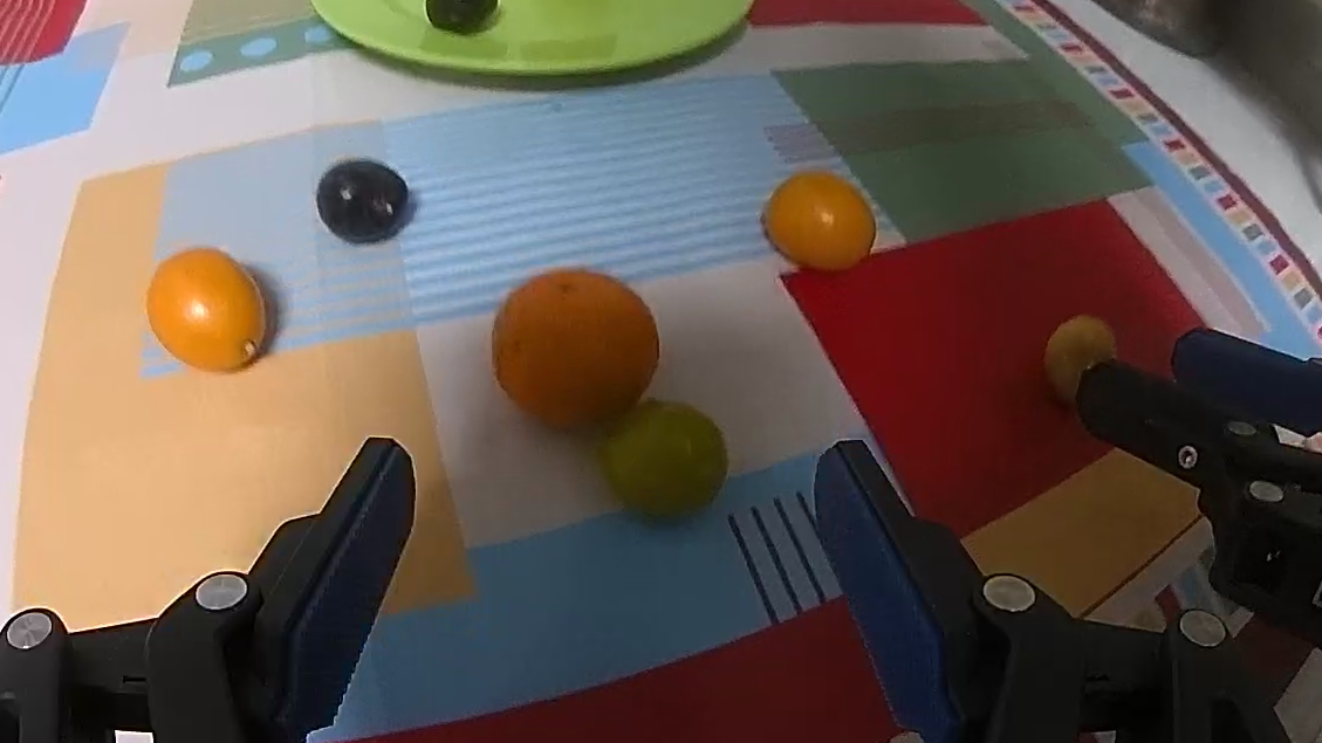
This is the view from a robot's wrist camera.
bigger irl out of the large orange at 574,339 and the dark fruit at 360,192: the large orange
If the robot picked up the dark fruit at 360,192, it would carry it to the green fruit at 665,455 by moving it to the right in the frame.
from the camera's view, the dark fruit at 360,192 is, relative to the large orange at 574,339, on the left.
